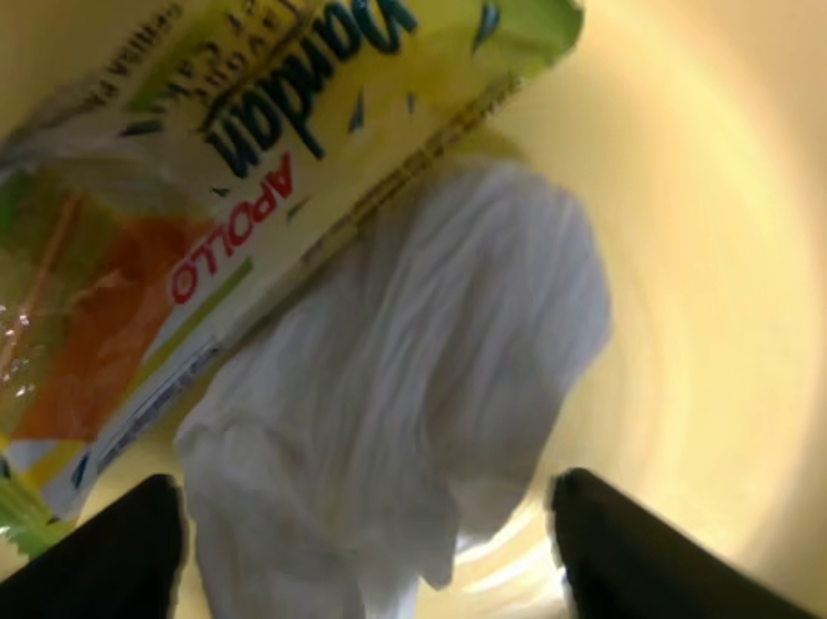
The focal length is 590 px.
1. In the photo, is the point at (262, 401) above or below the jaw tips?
Above
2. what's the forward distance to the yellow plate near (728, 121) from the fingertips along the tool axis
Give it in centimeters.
3.0 centimeters
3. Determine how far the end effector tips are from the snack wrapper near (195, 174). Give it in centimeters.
6.0 centimeters
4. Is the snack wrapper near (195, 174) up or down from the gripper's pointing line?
Up
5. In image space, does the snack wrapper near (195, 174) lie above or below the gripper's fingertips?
Above
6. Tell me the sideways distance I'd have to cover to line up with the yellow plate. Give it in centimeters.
Right by 6.2 centimeters
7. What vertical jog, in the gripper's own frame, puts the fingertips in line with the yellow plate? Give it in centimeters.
Up by 5.5 centimeters
